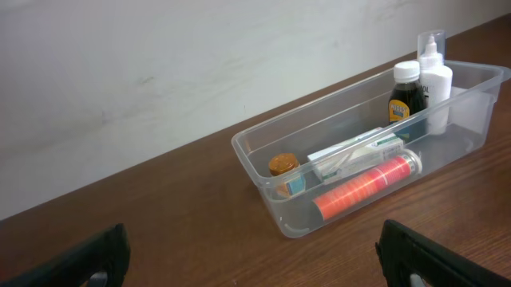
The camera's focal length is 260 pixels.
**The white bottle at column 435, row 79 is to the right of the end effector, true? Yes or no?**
yes

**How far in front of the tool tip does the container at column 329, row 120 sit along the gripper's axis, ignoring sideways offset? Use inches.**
11.6 inches

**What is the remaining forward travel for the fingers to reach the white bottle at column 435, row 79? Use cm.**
27.6 centimetres

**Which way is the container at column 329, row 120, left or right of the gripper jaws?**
right

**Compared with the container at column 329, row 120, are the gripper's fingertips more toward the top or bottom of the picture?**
bottom

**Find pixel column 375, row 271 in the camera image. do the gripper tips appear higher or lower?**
higher

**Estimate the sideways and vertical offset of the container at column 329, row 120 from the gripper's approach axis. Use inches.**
right: 4.4 inches; down: 2.6 inches

